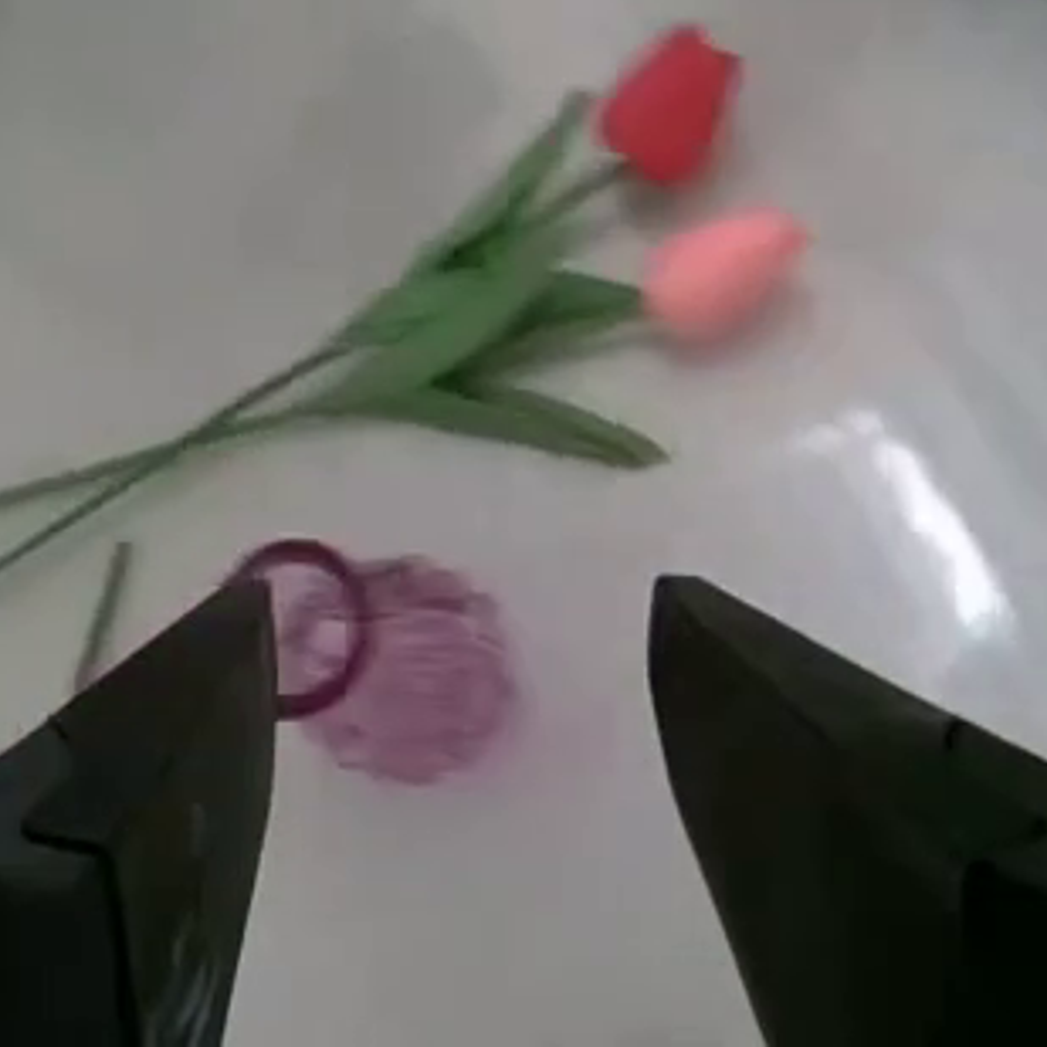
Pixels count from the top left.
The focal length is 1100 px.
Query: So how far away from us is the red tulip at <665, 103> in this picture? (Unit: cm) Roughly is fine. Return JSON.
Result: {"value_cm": 32}
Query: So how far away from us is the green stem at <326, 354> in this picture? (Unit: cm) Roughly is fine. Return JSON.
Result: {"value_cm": 38}
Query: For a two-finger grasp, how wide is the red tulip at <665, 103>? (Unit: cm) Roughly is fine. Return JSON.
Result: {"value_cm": 4}
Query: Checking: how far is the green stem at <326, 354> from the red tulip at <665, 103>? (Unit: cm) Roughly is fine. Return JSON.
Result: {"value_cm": 13}
